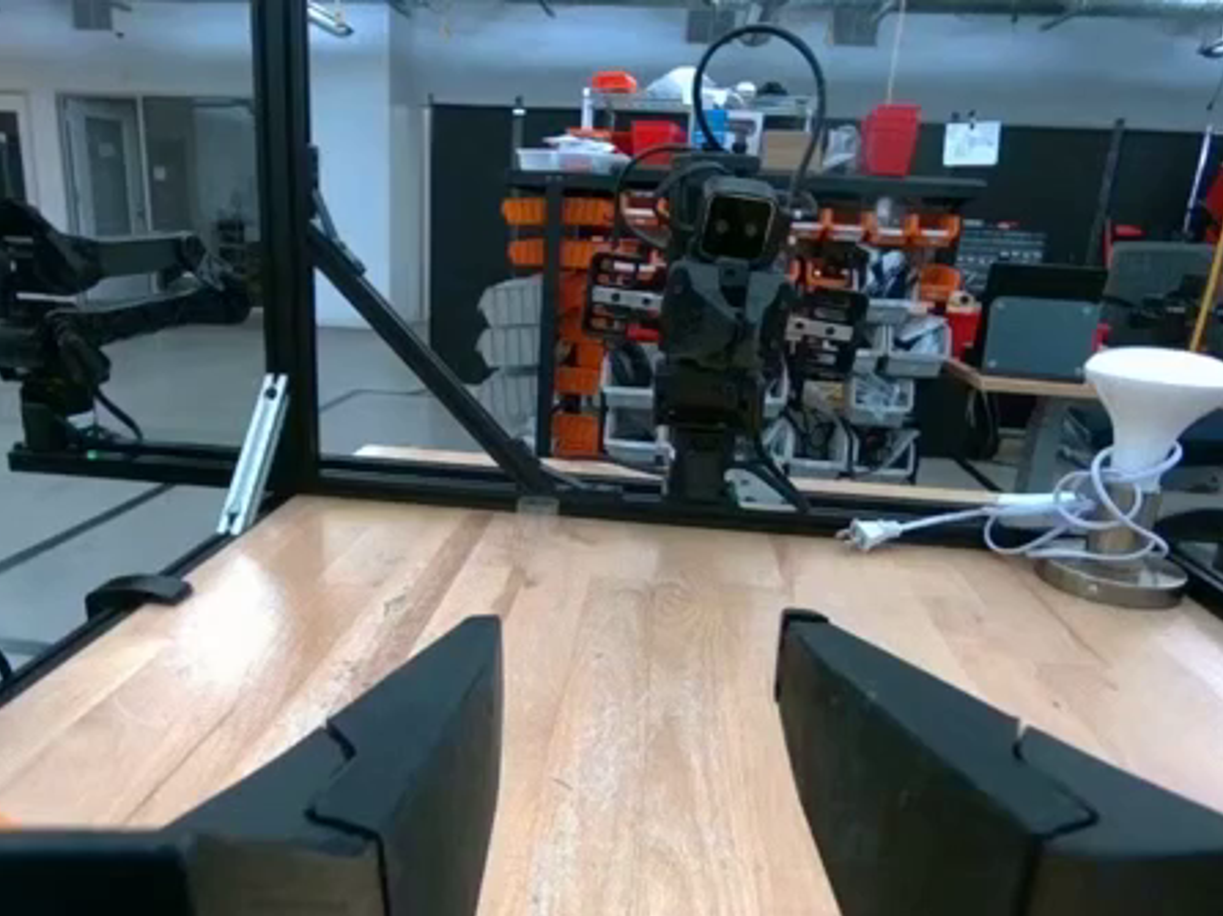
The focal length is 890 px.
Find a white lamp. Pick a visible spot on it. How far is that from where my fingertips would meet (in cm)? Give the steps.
Where the fingertips would meet: at (637, 652), depth ~ 10.9 cm
White lamp: at (1161, 385), depth ~ 59.8 cm
Ahead = object depth - fingertip depth = 59.8 - 10.9 = 48.9 cm
Right of the fingertips ~ 40.5 cm
Down from the fingertips ~ -9.8 cm
Total distance = sqrt(ahead**2 + right**2 + down**2) = sqrt(48.9**2 + 40.5**2 + (-9.8)**2) = 64.2 cm
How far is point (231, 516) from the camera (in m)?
0.702
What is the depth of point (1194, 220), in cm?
397.5
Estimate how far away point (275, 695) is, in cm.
46.8
